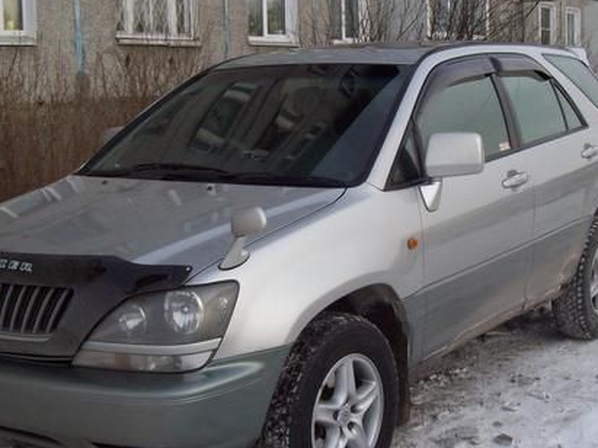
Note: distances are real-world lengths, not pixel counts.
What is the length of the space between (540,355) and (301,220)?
7.88 feet

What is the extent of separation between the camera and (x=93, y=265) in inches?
118

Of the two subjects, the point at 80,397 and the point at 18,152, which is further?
the point at 18,152

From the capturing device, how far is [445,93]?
4.22 metres

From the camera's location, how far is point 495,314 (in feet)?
14.3

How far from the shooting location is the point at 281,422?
3.08 metres

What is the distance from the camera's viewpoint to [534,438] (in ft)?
12.9

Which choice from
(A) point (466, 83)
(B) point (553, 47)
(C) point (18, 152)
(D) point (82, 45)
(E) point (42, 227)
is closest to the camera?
(E) point (42, 227)

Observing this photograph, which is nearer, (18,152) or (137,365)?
(137,365)

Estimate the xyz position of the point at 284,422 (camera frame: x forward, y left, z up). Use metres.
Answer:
(3.08, 0.05, -0.67)

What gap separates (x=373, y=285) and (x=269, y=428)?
710mm

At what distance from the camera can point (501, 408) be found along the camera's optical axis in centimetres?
431

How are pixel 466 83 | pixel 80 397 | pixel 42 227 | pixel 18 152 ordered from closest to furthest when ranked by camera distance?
pixel 80 397, pixel 42 227, pixel 466 83, pixel 18 152

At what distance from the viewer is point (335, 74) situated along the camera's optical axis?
13.9ft

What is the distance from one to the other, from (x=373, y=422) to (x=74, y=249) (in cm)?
127

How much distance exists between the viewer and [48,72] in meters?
10.2

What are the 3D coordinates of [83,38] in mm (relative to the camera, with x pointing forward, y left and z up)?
(11375, 2666, 2298)

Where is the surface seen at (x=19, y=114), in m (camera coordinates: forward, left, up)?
(7.81, 2.37, 0.93)

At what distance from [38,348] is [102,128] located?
18.4ft

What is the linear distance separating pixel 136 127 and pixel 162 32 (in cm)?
837

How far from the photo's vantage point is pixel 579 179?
5.06m

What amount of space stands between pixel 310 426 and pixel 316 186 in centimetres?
95

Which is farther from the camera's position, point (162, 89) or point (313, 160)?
point (162, 89)
